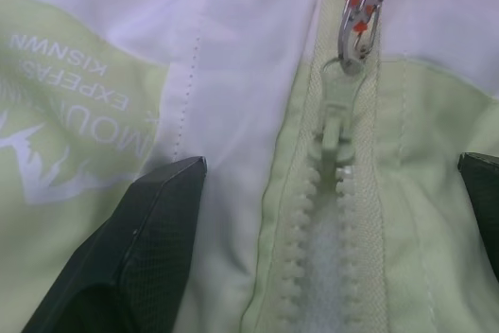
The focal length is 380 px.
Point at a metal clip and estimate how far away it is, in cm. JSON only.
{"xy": [352, 53], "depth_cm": 10.2}
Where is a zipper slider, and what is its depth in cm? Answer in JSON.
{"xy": [332, 149], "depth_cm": 9.0}
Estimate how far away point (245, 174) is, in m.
0.10
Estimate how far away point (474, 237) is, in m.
0.09
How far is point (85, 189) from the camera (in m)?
0.08
